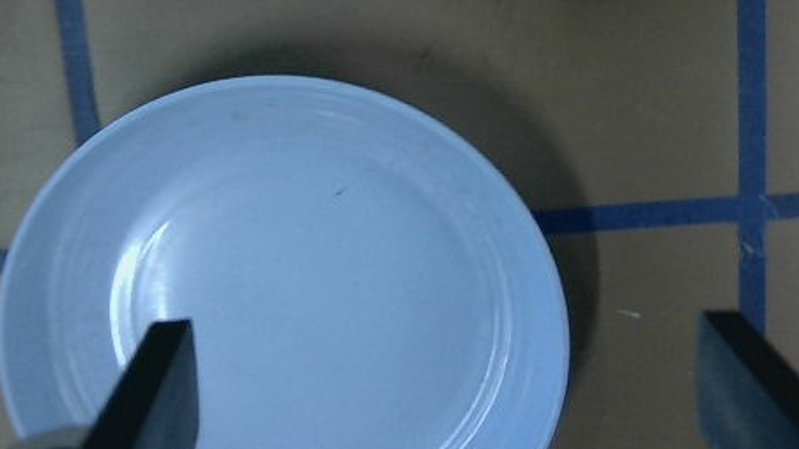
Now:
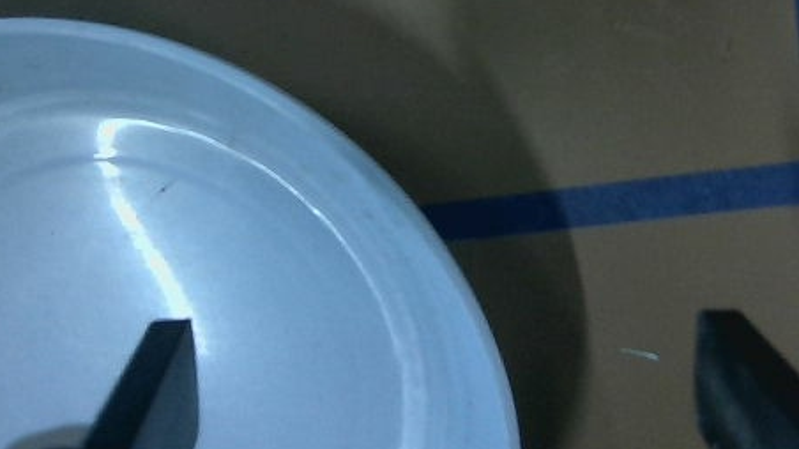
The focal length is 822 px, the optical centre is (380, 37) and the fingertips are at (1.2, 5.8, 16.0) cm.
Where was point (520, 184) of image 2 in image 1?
[569, 202]
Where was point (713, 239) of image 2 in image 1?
[679, 242]
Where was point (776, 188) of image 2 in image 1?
[717, 212]
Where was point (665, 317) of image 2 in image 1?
[646, 289]
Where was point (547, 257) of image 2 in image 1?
[579, 249]
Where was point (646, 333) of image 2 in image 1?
[633, 299]
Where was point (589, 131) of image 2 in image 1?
[614, 172]
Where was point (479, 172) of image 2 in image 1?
[546, 193]
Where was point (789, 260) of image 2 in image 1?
[721, 256]
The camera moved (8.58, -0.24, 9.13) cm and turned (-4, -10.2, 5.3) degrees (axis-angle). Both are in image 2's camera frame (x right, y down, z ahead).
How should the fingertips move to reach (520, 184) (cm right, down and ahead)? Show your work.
Match in image 1: (569, 202)
Lens distortion: small
Corrected for the turn = (569, 202) rotated by (4, 10.2, -5.3) degrees = (741, 125)
Parallax in x = 741 - 520 = 221 px
Pixels from centre = 741 - 380 = 361 px
Depth = (focal length × move right - pixels from centre × move ahead) / parallax = (822 × 8.58 - 361 × 9.13) / 221 = (7052.76 - 3295.93) / 221 = 3756.83 / 221 = 17.0 cm
Right of the camera = (x - centre x) × depth / focal length = (520 - 380) × 17.0 / 822 = 2.9 cm
Down from the camera = (y - centre y) × depth / focal length = (184 - 37) × 17.0 / 822 = 3.0 cm
Offset = (right, down, depth) - fingertips = (2.9, 3.0, 17.0) - (1.2, 5.8, 16.0) = (1.7, -2.8, 1.0) cm
If I closed now, would that point be between the fingertips? no
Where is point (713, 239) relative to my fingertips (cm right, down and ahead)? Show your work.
Match in image 1: (679, 242)
Lens distortion: small
Corrected for the turn = (679, 242) rotated by (4, 10.2, -5.3) degrees = (869, 160)
Parallax in x = 869 - 713 = 156 px
Pixels from centre = 869 - 380 = 489 px
Depth = (focal length × move right - pixels from centre × move ahead) / parallax = (822 × 8.58 - 489 × 9.13) / 156 = (7052.76 - 4464.57) / 156 = 2588.19 / 156 = 16.6 cm
Right of the camera = (x - centre x) × depth / focal length = (713 - 380) × 16.6 / 822 = 6.7 cm
Down from the camera = (y - centre y) × depth / focal length = (239 - 37) × 16.6 / 822 = 4.1 cm
Offset = (right, down, depth) - fingertips = (6.7, 4.1, 16.6) - (1.2, 5.8, 16.0) = (5.5, -1.7, 0.6) cm
If I closed now, would that point be between the fingertips? no
